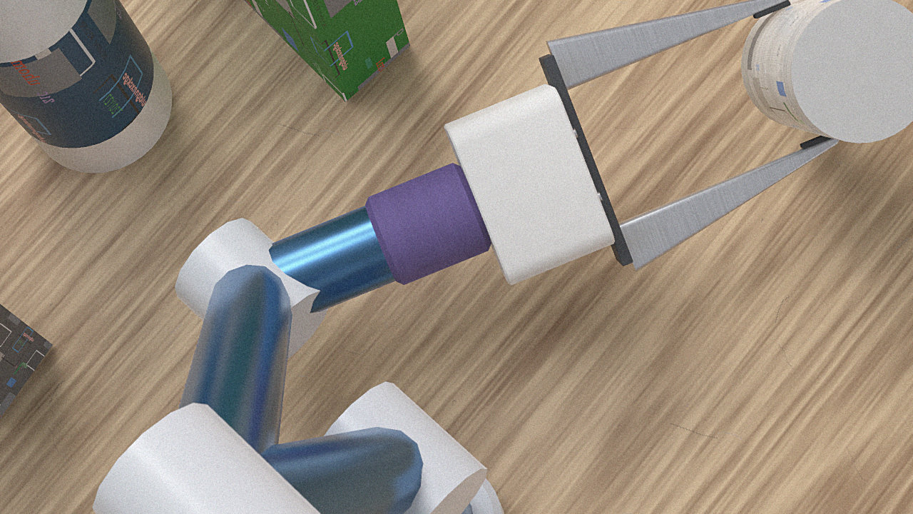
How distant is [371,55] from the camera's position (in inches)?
37.26

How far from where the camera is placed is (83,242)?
0.956m

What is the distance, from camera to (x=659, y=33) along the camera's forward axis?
80.8 cm

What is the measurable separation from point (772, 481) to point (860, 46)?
252 millimetres

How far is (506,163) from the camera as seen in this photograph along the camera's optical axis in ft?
2.596

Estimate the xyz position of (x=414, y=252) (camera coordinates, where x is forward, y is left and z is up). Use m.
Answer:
(0.797, 0.021, 0.002)

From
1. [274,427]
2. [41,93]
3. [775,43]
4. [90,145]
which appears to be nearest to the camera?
[274,427]

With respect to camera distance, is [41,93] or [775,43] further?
[41,93]

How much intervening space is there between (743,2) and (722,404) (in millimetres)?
223

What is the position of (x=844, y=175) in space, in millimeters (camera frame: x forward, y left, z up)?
(920, -222, 46)

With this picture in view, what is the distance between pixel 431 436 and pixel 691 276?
0.265 meters

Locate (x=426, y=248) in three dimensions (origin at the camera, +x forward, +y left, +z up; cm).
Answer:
(79.8, 1.5, 0.4)

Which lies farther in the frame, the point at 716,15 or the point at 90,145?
the point at 90,145

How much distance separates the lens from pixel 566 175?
79.4 centimetres

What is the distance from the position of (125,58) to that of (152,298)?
0.143 m

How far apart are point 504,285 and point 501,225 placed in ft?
0.425

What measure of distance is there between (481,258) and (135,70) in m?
0.224

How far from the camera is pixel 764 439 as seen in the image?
87.8 centimetres

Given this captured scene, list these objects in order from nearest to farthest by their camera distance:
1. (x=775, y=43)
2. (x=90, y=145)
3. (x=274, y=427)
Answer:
(x=274, y=427) < (x=775, y=43) < (x=90, y=145)

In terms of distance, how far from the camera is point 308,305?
80.2 cm

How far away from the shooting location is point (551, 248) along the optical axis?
79.9cm

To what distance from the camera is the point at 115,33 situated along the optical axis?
0.873 metres

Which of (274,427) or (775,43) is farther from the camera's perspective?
(775,43)
